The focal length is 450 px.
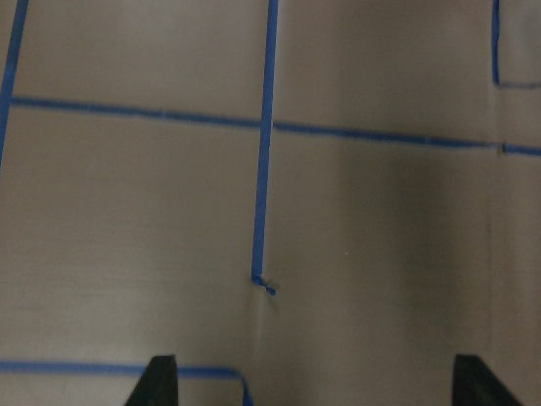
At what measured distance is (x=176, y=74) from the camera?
44.0 centimetres

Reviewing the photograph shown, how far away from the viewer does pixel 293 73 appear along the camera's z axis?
1.491 ft

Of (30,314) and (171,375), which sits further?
(30,314)

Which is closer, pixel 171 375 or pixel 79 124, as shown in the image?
pixel 171 375

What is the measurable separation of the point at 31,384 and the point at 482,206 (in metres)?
0.45

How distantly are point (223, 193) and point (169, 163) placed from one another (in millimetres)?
57

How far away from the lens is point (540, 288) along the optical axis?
1.501ft

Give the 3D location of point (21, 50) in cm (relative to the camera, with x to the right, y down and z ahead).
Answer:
(-23.1, -14.1, 42.5)

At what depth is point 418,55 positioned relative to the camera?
1.557 feet

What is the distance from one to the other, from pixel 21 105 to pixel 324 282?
32.3 centimetres

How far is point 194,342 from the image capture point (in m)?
0.41

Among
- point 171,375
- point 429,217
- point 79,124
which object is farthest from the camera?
point 429,217

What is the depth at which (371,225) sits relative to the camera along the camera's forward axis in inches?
17.46

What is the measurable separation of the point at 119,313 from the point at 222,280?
94 millimetres

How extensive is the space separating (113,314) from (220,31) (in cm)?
28.7

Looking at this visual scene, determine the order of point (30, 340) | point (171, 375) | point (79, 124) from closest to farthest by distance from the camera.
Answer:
point (171, 375)
point (30, 340)
point (79, 124)

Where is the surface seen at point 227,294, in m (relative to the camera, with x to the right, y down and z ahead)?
(-0.039, 0.085, 0.419)

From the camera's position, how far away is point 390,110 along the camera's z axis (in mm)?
463

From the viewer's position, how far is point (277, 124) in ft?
1.46

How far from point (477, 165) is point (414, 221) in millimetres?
94

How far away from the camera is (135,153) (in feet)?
1.40

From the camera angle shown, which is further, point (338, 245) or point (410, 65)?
point (410, 65)

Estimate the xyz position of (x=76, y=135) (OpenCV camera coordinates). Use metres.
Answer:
(-0.177, -0.062, 0.421)
